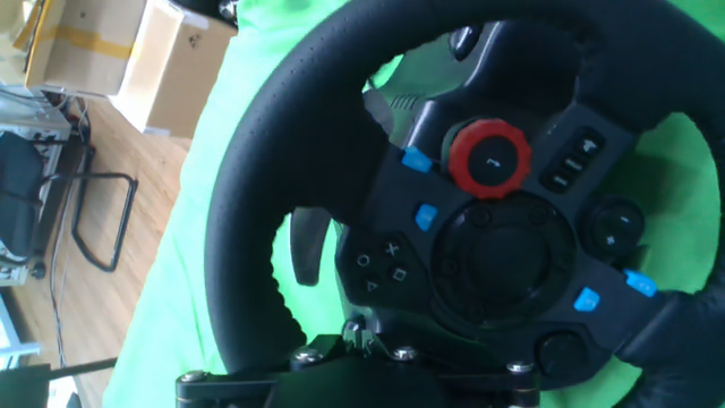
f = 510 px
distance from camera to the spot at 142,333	0.74 m.
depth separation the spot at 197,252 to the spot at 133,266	1.97 m.
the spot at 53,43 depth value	1.53 m.
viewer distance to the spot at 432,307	0.25 m.
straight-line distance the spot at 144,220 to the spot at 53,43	1.20 m.
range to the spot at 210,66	1.70 m.
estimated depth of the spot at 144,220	2.58 m.
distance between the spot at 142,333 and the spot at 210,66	1.17 m.
